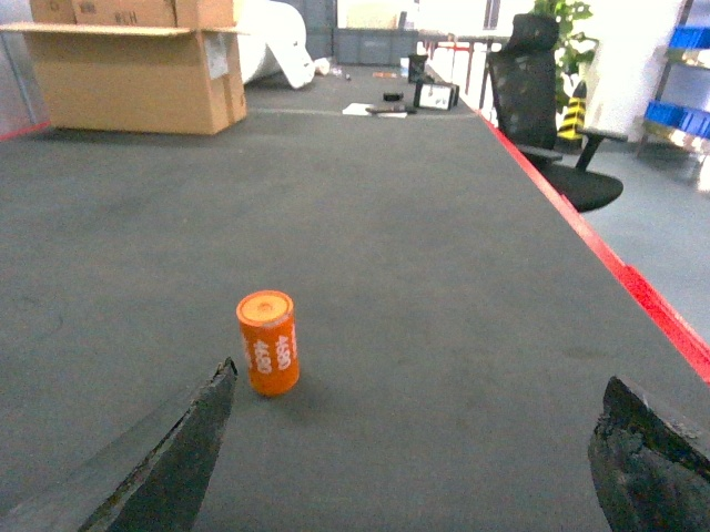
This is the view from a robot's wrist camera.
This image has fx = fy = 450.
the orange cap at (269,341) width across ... 0.042 m
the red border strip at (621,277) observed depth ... 0.584 m
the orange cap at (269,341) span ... 0.092 m
